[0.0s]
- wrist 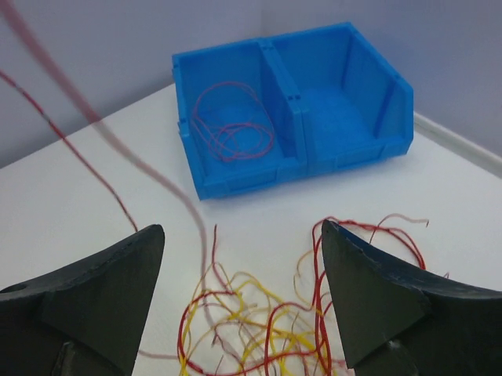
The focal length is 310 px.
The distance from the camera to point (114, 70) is 0.57m.
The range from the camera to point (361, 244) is 0.11m.
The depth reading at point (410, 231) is 0.39m.
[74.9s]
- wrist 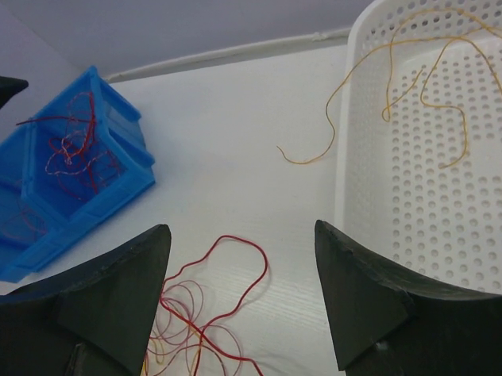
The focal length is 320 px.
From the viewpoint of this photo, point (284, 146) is 0.42m away.
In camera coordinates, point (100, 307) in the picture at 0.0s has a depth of 0.09m.
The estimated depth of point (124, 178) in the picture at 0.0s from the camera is 0.49m.
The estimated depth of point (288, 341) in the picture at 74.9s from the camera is 0.31m.
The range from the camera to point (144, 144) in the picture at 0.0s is 0.53m.
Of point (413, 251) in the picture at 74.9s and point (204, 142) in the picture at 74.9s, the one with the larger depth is point (204, 142) in the picture at 74.9s.
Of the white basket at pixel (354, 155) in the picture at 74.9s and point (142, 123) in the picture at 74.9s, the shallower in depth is the white basket at pixel (354, 155) in the picture at 74.9s.
